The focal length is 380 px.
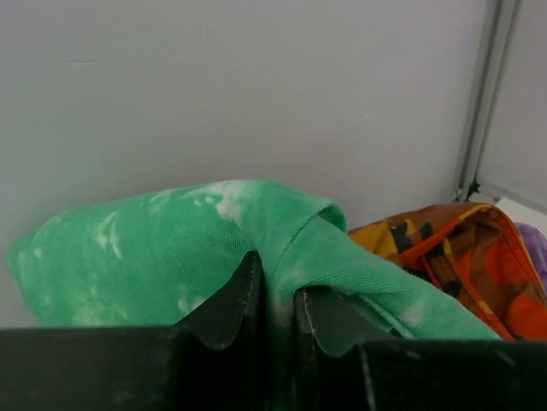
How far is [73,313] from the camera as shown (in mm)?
193

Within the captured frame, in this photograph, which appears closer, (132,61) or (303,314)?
(303,314)

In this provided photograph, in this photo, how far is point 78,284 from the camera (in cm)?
19.1

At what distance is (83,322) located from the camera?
0.19 m

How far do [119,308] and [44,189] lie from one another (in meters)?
0.09

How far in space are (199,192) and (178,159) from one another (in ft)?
0.34

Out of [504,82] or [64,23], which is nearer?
[64,23]

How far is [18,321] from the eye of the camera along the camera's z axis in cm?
23.9

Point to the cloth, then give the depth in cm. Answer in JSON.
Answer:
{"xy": [154, 260], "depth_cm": 17.0}

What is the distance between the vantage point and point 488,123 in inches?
22.53

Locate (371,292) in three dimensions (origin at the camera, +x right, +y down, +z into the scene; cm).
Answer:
(2.7, 2.4, 10.3)

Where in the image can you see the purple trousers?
[544, 269]

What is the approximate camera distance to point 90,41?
0.652 ft

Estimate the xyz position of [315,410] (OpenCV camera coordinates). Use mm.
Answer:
(7, 34, 62)

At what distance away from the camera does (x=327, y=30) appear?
11.95 inches

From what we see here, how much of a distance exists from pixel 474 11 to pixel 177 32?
381 millimetres

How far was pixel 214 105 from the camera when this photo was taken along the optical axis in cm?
26.6

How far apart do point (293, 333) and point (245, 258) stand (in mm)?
42

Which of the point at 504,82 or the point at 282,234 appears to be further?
the point at 504,82
